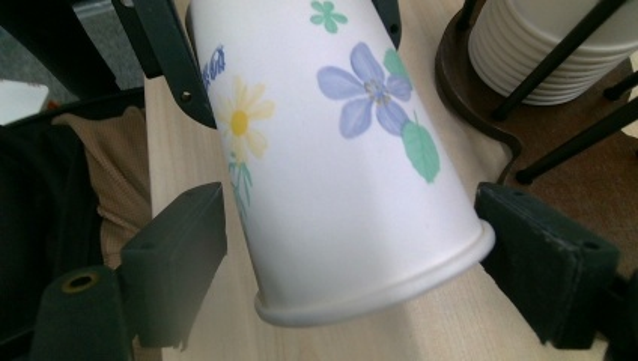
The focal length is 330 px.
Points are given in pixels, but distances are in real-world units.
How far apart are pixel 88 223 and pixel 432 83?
0.872 feet

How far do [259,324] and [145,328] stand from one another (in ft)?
0.382

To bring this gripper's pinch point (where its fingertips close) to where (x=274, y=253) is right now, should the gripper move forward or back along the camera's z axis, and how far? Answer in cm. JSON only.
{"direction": "back", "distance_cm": 4.5}

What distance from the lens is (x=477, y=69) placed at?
0.612 ft

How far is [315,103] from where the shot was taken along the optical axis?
6.6cm

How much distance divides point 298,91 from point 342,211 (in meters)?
0.026

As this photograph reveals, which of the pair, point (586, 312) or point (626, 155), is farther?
point (626, 155)

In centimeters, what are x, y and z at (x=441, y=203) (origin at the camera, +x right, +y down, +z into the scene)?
(2.4, 0.5, 6.4)

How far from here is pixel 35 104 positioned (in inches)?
31.00

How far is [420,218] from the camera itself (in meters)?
0.061

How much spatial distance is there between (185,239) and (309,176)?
0.085 feet

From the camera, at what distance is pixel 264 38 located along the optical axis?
7.1 centimetres

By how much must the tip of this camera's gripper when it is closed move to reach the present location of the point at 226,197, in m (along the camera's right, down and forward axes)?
(-0.061, 0.004, 0.073)

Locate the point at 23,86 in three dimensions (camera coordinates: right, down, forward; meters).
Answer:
(-0.739, -0.235, 0.814)

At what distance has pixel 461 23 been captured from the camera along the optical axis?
0.199m

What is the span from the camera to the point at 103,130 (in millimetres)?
284

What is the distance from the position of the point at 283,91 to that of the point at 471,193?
0.484 ft

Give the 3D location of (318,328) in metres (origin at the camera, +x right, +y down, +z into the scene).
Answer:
(0.000, 0.074, 0.162)

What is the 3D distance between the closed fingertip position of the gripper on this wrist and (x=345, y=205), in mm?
51

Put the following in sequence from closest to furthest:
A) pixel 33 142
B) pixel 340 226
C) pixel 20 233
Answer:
1. pixel 340 226
2. pixel 20 233
3. pixel 33 142

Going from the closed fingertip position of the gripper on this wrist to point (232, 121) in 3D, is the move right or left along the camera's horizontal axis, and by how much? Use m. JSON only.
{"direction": "left", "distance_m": 0.028}

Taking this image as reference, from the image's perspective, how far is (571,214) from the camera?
0.162 metres

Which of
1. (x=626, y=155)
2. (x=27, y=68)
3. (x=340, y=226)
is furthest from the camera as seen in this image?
(x=27, y=68)

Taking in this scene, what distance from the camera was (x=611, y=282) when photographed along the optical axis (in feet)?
0.200

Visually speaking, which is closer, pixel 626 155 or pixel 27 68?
pixel 626 155

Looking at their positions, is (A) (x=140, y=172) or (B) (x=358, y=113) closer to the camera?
(B) (x=358, y=113)

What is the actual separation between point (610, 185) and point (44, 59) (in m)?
0.520
